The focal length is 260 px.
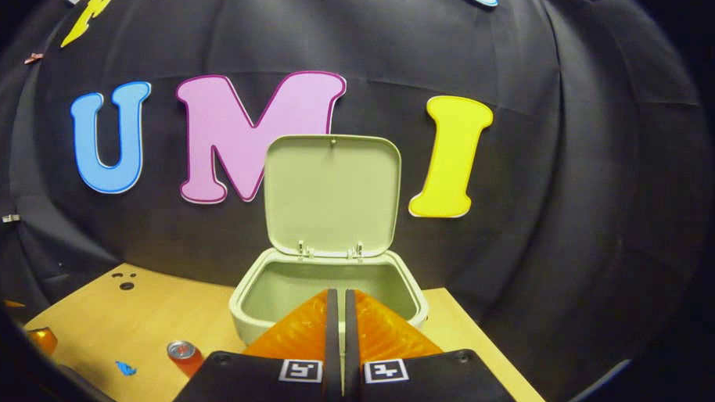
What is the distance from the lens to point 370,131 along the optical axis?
0.460 m

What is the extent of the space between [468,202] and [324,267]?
0.374 meters

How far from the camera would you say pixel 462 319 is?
523 mm

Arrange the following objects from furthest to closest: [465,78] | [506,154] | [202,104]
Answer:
1. [506,154]
2. [465,78]
3. [202,104]

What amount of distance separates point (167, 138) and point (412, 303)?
56.0 centimetres

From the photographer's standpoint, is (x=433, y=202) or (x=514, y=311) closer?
(x=433, y=202)

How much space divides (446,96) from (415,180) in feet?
0.674

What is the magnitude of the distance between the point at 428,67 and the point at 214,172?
1.626ft

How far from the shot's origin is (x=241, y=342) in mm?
421

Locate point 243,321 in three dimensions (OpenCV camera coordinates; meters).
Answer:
(-0.102, 0.130, 0.191)

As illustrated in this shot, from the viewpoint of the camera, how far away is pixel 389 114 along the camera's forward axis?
0.450m

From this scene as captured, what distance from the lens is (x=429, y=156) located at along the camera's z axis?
1.607 feet

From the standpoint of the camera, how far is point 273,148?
0.310 metres

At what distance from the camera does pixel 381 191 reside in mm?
341

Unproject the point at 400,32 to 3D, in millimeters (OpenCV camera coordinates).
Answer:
(94, -375, 388)

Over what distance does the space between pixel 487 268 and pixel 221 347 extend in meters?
0.709

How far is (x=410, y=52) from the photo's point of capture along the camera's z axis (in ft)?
1.329

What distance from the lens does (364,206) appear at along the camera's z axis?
344mm

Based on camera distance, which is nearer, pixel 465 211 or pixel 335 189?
pixel 335 189

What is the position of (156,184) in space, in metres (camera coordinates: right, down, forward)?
(-0.460, -0.035, 0.443)

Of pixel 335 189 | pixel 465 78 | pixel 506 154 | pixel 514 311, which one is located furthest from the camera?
pixel 514 311

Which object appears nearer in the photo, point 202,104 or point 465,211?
point 202,104

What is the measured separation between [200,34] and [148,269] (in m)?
0.822
